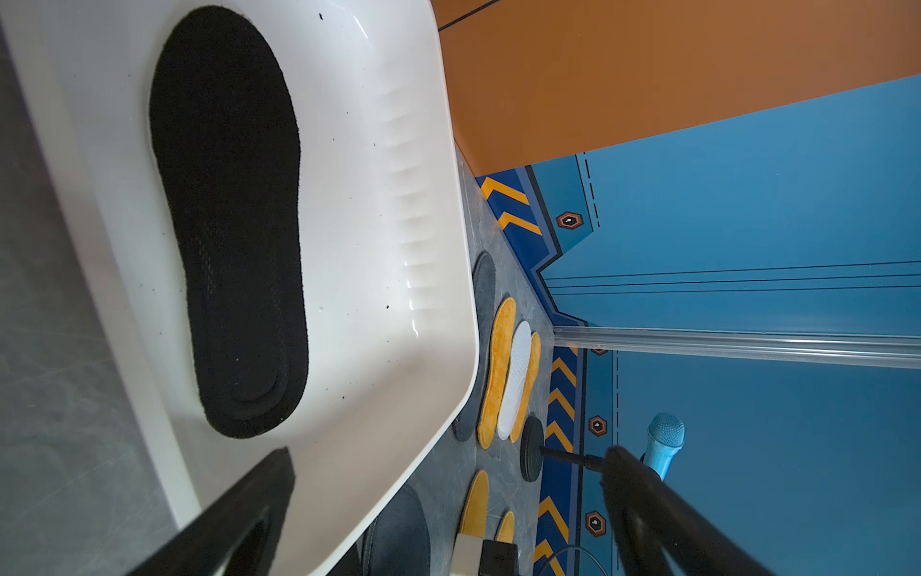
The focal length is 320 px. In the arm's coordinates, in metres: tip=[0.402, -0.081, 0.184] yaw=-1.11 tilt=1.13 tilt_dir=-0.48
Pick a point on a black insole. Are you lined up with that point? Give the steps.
Black insole: at (222, 113)
Spot straight below the gripper: (200, 400)
Gap right in the picture ~ 0.001 m
Gap up in the picture ~ 0.153 m
Picture right, in the arm's axes = (cos(yaw), sin(yaw)) = (cos(-1.11), sin(-1.11)) = (0.445, -0.896)
Picture up, in the arm's axes = (-sin(yaw), cos(yaw)) = (0.896, 0.445)
Move = gap right * picture right + gap up * picture up = 0.001 * (0.445, -0.896) + 0.153 * (0.896, 0.445) = (0.138, 0.067) m
Goal = tip + move = (0.402, -0.081) + (0.138, 0.067) = (0.540, -0.014) m
Length of the move = sqrt(0.138**2 + 0.067**2) = 0.153 m
Lined up (within 0.02 m)? 0.153 >= 0.02, so no
